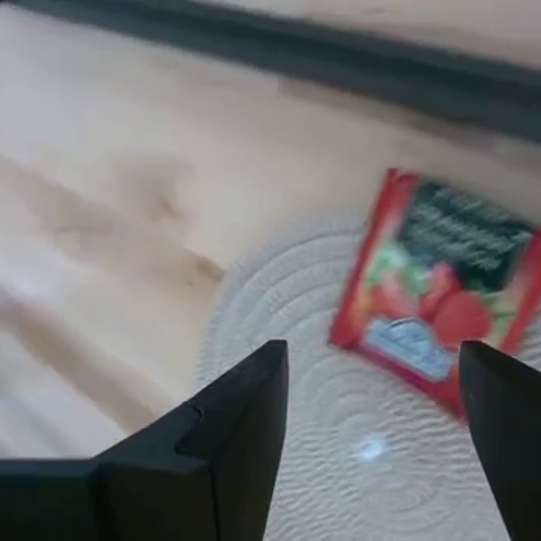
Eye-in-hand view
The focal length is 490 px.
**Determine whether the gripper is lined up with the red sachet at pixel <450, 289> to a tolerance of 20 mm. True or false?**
false

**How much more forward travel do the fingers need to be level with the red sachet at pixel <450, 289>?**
6.1 cm ahead.

